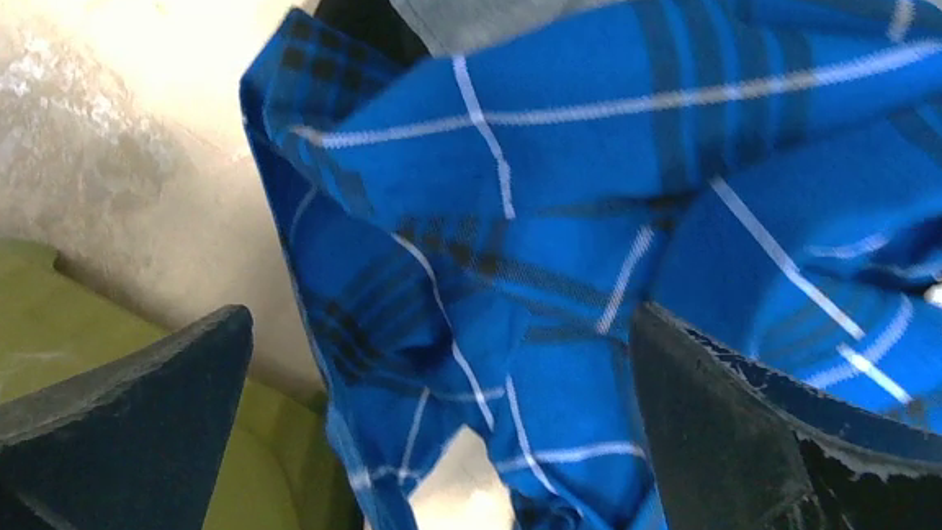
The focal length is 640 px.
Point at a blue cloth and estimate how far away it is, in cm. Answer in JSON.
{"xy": [758, 162], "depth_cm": 16.8}
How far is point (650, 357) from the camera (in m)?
0.131
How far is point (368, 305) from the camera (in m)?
0.282
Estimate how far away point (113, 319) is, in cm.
25.8
